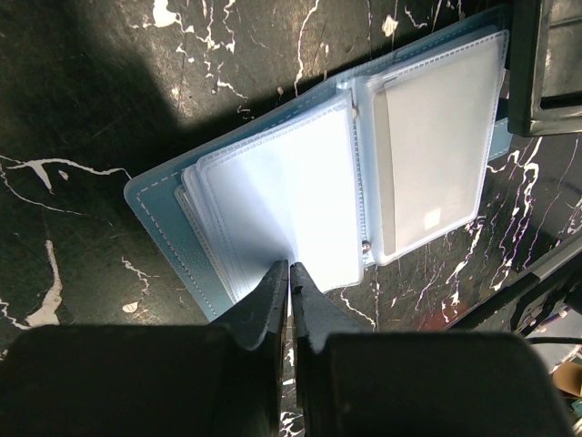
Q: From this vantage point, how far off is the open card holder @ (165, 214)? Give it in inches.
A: Estimated at 4.2 in.
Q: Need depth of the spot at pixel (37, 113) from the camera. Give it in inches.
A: Somewhere near 3.4 in.
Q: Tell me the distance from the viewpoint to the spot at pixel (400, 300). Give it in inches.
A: It's 9.3 in away.
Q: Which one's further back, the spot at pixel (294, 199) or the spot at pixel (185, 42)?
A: the spot at pixel (294, 199)
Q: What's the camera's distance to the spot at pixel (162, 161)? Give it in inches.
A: Depth: 4.2 in.
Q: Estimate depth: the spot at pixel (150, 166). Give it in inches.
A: About 4.2 in from the camera.
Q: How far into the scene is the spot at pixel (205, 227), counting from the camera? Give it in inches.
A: Maybe 4.6 in.
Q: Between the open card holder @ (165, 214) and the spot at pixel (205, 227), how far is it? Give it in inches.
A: It comes to 0.5 in.
